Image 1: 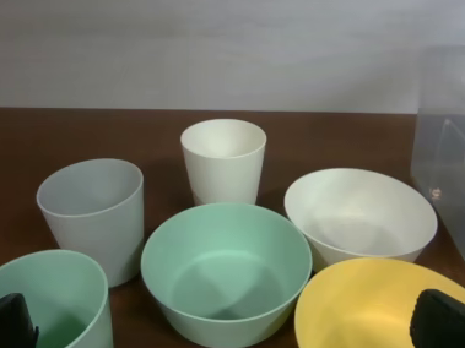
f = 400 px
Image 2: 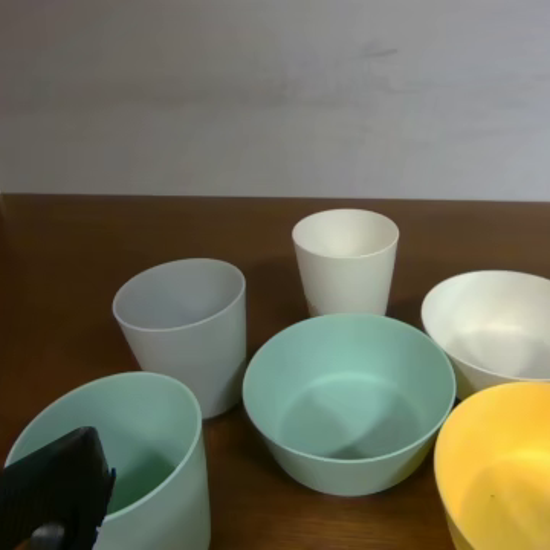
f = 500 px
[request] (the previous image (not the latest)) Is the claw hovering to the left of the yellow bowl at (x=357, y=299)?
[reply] Yep
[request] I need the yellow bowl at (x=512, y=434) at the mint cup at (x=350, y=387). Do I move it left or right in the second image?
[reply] left
